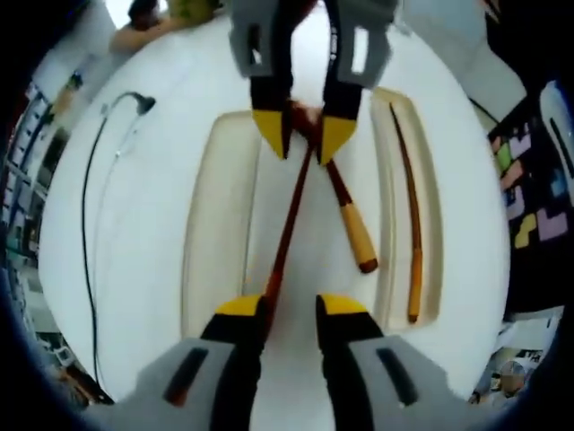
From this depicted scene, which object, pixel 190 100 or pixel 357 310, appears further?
pixel 190 100

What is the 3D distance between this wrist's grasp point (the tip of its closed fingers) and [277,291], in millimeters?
11

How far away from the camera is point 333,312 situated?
0.265 feet

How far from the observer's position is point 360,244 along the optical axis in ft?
0.435

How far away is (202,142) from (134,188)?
9.9 centimetres

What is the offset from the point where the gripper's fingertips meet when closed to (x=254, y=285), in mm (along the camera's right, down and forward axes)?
(-26, 4, 8)

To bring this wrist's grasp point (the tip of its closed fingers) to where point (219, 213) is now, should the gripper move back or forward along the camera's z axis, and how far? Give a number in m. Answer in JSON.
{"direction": "forward", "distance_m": 0.024}

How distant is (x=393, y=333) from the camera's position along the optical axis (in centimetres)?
11.6

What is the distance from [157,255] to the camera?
139 millimetres

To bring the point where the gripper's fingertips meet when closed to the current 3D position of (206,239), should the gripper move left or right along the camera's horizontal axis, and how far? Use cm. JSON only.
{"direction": "left", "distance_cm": 6.8}

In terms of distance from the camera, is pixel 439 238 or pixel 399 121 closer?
pixel 439 238

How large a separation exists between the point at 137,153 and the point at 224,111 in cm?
13.0

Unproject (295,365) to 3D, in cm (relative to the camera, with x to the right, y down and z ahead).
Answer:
(0.2, 12.0, 11.3)

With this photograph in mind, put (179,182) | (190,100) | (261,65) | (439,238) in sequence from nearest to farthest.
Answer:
1. (261,65)
2. (439,238)
3. (179,182)
4. (190,100)

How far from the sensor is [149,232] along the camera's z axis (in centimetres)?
14.5

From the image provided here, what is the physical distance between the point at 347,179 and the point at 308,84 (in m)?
0.137

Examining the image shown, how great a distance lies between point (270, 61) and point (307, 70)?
17.5 cm

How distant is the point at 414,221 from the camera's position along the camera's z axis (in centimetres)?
13.9

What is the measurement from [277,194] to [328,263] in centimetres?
6.8

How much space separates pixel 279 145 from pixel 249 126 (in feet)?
0.235

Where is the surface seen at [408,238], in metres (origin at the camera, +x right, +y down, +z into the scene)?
(0.099, 0.021, 0.138)

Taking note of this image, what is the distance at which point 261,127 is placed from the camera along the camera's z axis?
11.4cm

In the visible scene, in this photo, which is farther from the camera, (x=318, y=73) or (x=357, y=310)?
(x=318, y=73)

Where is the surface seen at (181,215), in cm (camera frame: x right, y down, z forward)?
(-10.0, 0.2, 14.9)

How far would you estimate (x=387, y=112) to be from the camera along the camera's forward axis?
0.177 m

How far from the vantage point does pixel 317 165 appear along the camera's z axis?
159 mm

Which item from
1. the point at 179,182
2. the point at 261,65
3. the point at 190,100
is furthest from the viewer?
the point at 190,100
